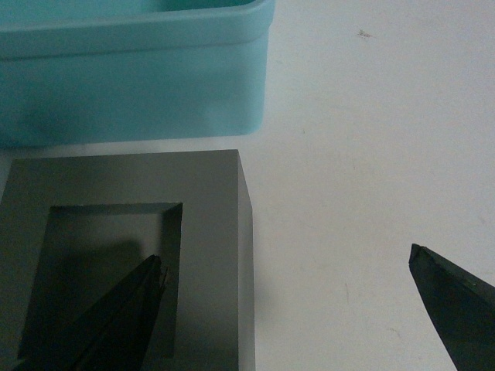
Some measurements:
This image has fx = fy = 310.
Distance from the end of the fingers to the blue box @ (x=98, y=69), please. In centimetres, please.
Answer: ~11.1 cm
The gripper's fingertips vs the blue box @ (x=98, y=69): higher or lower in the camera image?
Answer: lower
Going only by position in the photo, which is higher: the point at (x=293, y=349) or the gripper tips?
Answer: the gripper tips
